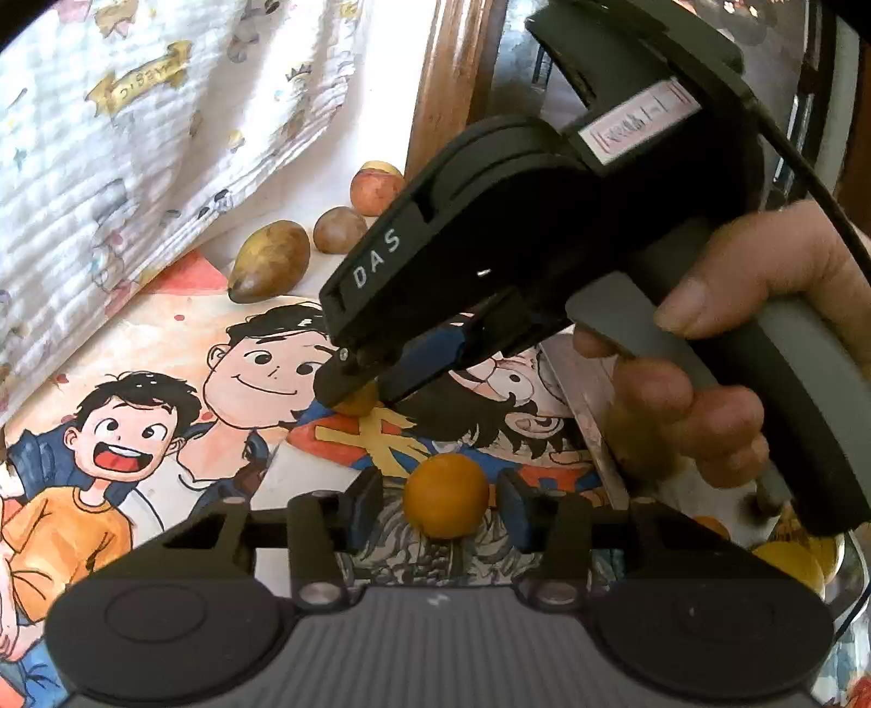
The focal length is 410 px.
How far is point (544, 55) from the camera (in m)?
0.547
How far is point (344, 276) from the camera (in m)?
0.109
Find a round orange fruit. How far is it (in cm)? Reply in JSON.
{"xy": [445, 496], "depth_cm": 14.1}
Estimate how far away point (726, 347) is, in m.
0.090
